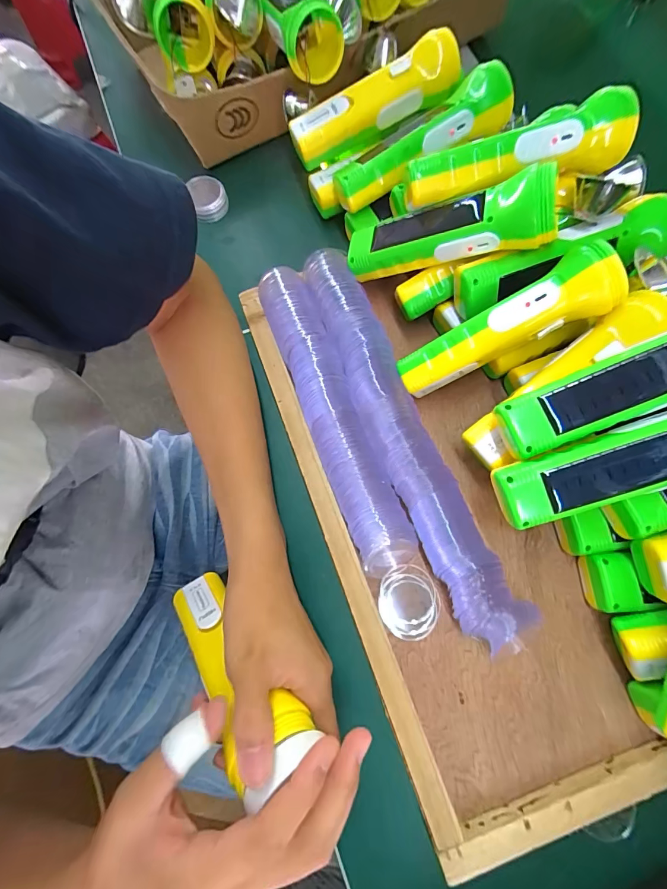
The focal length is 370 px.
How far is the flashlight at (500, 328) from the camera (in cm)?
29.1
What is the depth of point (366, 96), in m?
0.338
